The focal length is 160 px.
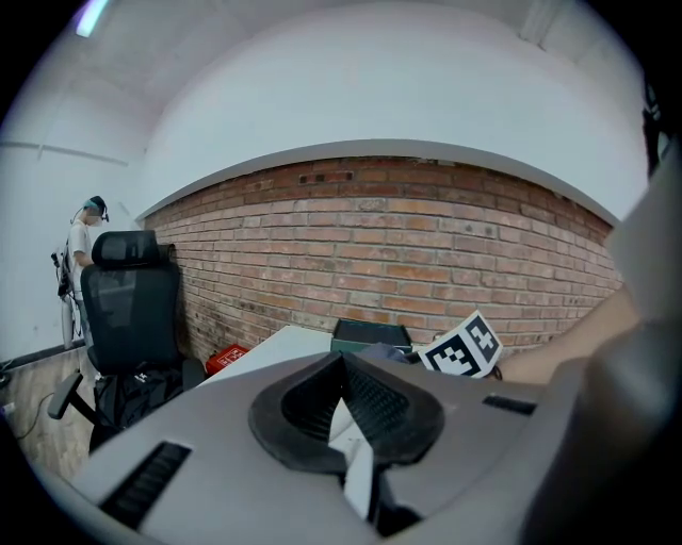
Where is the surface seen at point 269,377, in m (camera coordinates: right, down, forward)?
(-0.037, 0.055, 0.071)

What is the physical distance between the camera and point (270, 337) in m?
0.56

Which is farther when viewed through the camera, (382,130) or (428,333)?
(428,333)

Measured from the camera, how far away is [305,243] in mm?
633

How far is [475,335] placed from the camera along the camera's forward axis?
0.15 m

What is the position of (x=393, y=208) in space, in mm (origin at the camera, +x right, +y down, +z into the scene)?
(188, -231, 538)

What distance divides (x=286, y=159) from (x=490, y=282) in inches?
35.57

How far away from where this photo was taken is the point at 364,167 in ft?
1.79

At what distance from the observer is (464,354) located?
0.477 feet

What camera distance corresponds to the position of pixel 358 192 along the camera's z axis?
56.2cm

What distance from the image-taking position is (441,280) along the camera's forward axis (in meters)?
0.52

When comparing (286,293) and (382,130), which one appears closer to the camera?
(382,130)

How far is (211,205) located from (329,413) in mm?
1133

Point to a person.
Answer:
(85, 230)

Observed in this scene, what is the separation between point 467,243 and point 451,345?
0.49 metres

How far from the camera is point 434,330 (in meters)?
0.54

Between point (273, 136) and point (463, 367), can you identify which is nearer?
point (463, 367)

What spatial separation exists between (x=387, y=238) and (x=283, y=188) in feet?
1.60

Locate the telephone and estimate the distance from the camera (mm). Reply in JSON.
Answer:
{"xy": [369, 334], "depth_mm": 507}
